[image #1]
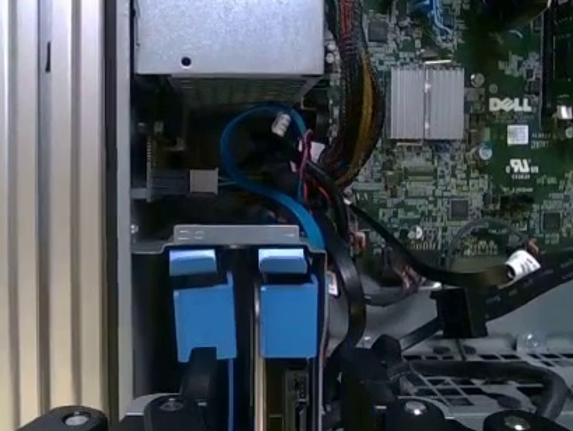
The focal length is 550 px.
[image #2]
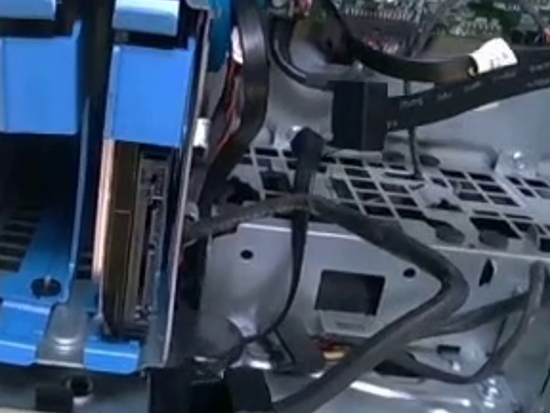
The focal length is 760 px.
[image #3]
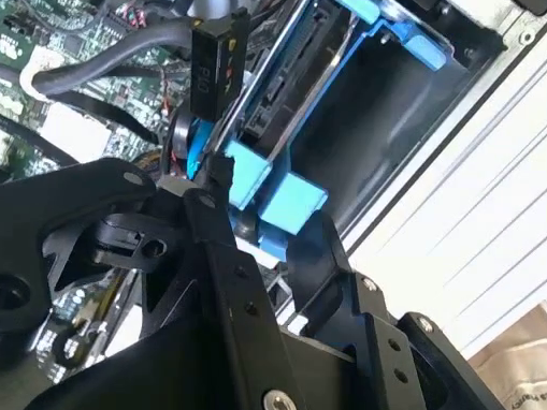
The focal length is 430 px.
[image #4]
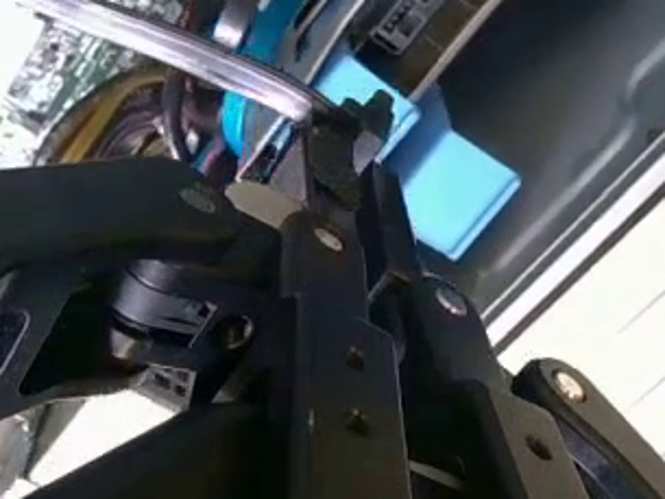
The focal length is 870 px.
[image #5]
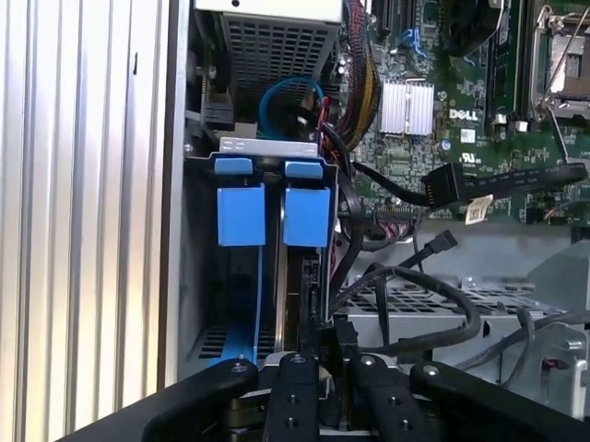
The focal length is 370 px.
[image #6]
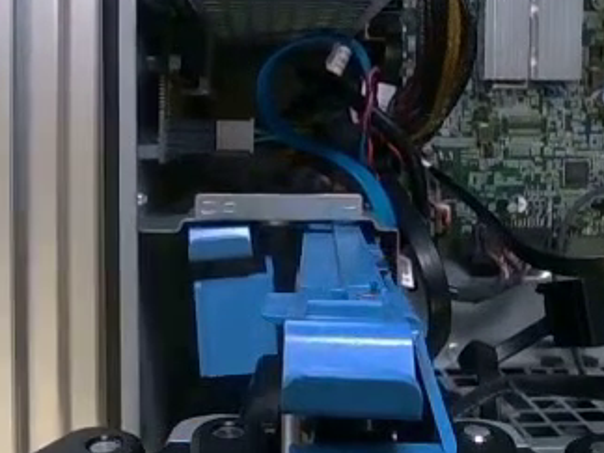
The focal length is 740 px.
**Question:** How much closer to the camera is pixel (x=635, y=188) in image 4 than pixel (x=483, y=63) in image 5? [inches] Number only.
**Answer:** 4.9

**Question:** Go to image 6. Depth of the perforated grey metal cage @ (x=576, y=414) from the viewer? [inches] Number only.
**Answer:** 11.6

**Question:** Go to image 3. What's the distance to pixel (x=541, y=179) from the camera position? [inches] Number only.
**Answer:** 14.2

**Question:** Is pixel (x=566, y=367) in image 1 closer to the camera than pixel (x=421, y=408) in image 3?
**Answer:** No

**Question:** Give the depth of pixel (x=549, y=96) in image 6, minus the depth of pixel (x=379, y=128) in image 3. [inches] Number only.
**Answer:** 4.1

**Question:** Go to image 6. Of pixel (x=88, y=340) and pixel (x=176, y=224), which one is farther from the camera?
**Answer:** pixel (x=88, y=340)

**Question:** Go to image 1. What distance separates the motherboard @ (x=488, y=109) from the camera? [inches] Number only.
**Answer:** 13.4

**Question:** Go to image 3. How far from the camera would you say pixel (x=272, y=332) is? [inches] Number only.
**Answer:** 3.0

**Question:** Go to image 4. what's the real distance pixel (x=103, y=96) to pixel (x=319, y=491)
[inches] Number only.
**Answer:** 8.2

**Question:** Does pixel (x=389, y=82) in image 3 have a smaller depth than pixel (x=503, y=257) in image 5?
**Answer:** Yes

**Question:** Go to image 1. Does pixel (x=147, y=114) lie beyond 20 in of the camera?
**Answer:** No

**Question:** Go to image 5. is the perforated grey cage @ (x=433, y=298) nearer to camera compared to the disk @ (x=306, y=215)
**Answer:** No

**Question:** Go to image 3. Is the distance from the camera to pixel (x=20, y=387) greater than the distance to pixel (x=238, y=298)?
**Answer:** No

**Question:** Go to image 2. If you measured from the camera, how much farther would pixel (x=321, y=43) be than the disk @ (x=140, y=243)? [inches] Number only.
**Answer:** 4.4

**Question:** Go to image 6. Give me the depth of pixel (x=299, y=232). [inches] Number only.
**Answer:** 7.8

